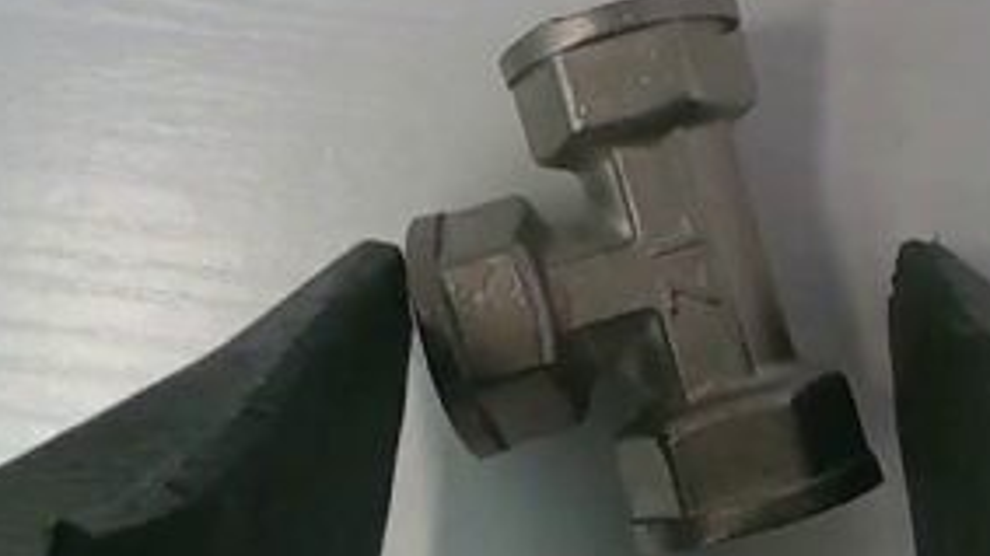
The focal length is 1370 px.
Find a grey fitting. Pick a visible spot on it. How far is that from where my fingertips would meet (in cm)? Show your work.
Where the fingertips would meet: at (644, 272), depth ≈ 14.9 cm
Grey fitting: at (655, 302), depth ≈ 13.2 cm
Ahead = object depth − fingertip depth = 13.2 − 14.9 = -1.7 cm
Right of the fingertips ≈ 0.1 cm
Down from the fingertips ≈ 0.1 cm
Total distance = √(ahead² + right² + down²) = √((-1.7)² + 0.1² + 0.1²) = 1.7 cm
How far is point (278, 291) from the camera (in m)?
0.157
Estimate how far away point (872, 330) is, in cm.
15.1
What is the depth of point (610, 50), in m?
0.134
